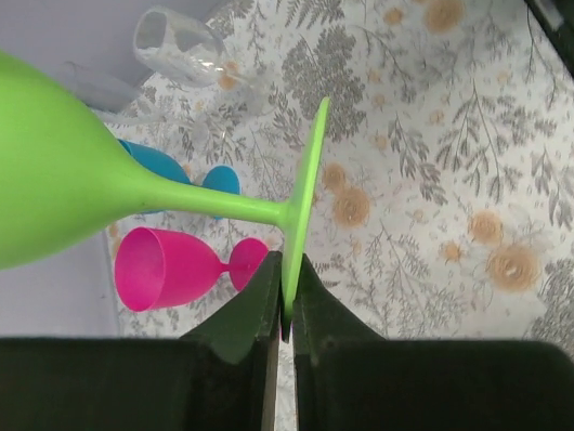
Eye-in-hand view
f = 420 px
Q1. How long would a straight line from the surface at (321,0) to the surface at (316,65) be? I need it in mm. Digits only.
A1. 84

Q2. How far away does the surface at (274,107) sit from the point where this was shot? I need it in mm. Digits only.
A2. 547

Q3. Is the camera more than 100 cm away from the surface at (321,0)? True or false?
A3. False

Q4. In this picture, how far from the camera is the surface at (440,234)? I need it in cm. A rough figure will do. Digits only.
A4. 41

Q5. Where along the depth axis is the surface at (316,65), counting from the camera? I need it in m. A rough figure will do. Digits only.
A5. 0.51

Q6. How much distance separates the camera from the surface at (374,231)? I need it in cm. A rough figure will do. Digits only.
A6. 45

